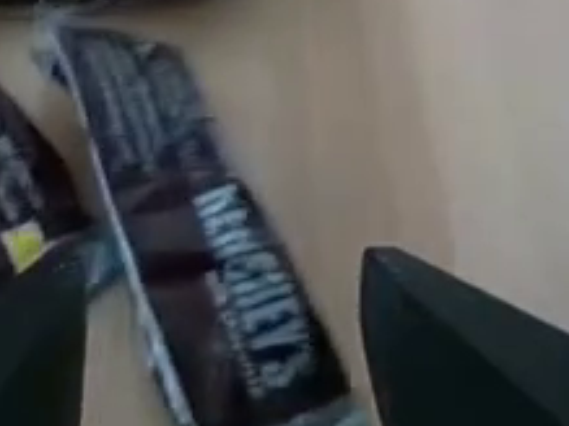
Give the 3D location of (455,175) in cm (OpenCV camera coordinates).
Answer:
(3.0, -0.7, 16.1)

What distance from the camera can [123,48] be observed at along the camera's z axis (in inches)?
5.45

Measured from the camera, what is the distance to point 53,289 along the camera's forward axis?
0.294ft

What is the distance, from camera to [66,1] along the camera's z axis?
15.9cm

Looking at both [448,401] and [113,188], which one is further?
[113,188]

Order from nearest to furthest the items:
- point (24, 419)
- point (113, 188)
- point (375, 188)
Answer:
point (24, 419), point (113, 188), point (375, 188)

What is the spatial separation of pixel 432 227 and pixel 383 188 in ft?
0.036

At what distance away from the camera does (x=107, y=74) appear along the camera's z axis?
13.6 cm

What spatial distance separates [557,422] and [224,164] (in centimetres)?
7.3

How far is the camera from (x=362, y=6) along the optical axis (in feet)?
0.583

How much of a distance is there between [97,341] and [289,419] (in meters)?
0.033

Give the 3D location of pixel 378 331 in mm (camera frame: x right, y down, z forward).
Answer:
(10, 14, 105)

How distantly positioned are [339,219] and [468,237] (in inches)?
0.90

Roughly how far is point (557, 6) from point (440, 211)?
62 mm

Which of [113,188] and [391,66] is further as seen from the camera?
[391,66]

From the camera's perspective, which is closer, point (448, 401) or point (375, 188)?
point (448, 401)

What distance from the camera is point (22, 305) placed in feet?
0.276

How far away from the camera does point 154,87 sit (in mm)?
136

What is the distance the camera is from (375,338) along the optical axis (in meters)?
0.106

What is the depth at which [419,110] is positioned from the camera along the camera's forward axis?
0.167 m

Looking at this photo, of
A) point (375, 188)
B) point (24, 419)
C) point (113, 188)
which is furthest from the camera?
point (375, 188)

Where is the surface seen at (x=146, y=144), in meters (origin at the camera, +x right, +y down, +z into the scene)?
(-0.022, -0.011, 0.131)

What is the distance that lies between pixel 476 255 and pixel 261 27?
6.0 centimetres
